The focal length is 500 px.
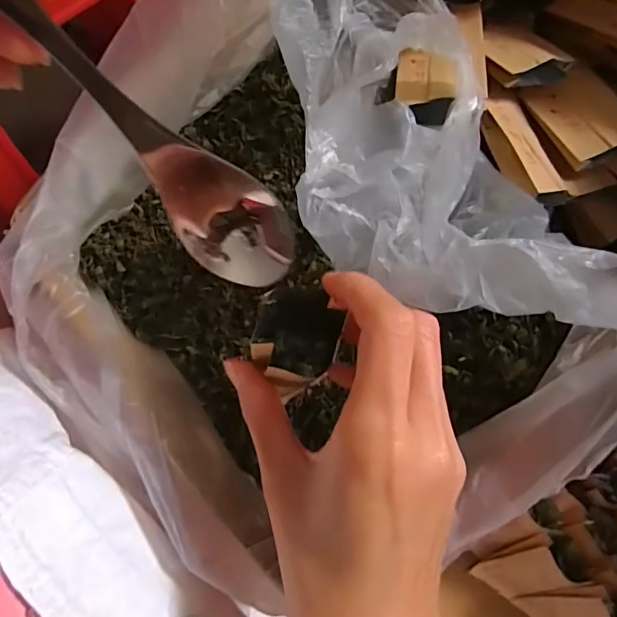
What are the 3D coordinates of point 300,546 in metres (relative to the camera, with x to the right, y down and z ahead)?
(-0.003, 0.084, 0.185)

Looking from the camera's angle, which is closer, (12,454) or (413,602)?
(413,602)

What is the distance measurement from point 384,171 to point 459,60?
0.110 metres

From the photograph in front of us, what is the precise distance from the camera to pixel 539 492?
217mm

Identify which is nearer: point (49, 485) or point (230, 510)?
point (49, 485)

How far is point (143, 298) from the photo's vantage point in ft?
1.037

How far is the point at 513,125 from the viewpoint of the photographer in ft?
1.070

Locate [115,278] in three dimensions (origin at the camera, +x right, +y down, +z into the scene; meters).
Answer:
(-0.121, -0.020, 0.312)

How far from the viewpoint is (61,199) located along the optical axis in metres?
0.265

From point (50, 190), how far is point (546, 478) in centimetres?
27.6

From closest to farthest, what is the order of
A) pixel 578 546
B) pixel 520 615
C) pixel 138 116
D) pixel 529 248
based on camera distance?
pixel 138 116
pixel 529 248
pixel 578 546
pixel 520 615

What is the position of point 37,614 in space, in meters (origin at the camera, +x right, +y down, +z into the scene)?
(-0.099, 0.111, 0.187)

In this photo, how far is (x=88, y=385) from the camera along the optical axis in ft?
0.813

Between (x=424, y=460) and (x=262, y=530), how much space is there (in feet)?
0.367

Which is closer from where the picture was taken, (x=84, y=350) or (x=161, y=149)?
(x=161, y=149)

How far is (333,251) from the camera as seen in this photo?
0.732 ft

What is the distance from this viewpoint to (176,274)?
32.6 cm

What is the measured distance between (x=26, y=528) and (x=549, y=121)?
14.35 inches

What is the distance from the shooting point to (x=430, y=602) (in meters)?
0.187

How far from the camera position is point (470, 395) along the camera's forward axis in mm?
268

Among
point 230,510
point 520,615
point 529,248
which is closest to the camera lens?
point 529,248

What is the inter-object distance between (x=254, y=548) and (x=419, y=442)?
0.375 ft

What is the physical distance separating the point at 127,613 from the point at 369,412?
135 mm
